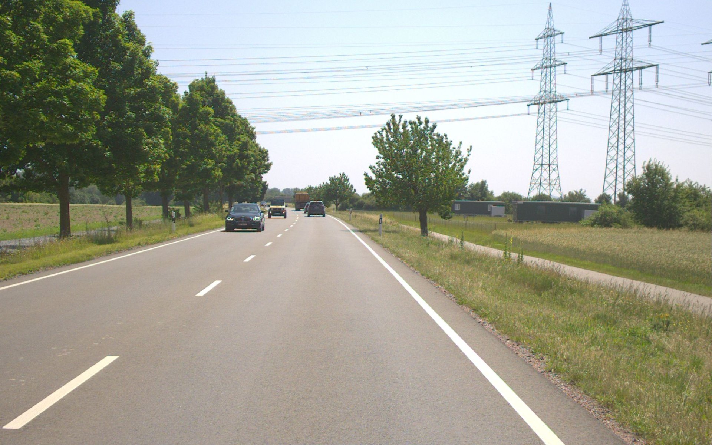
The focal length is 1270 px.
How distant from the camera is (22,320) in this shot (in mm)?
16124

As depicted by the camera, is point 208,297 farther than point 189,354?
Yes

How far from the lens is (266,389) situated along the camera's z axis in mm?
10377

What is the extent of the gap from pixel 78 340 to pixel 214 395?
436cm

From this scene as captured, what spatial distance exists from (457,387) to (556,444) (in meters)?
2.52

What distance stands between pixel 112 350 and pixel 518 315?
20.4ft

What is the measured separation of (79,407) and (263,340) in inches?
193

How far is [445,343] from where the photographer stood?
13.9 metres

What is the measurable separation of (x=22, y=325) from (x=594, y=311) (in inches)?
336

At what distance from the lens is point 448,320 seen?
16.6 metres

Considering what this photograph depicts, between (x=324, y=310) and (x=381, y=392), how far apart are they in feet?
24.7

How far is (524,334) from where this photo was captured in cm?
1490

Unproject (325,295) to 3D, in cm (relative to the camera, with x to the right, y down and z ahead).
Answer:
(-46, 126, 2082)

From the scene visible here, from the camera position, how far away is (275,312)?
1756 cm

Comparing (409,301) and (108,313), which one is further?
(409,301)

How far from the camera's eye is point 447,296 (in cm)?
2084

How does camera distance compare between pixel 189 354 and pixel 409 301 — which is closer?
pixel 189 354

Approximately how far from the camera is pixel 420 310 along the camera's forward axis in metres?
18.0

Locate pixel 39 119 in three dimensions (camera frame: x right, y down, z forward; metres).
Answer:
(-7.79, -2.44, 31.52)

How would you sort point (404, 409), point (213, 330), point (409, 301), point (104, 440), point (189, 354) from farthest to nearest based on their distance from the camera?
point (409, 301), point (213, 330), point (189, 354), point (404, 409), point (104, 440)

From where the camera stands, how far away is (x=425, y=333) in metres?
14.9

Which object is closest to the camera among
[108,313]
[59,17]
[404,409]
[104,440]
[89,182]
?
[104,440]

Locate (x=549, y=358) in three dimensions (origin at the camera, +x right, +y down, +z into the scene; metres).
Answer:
(1.98, 1.41, 12.84)
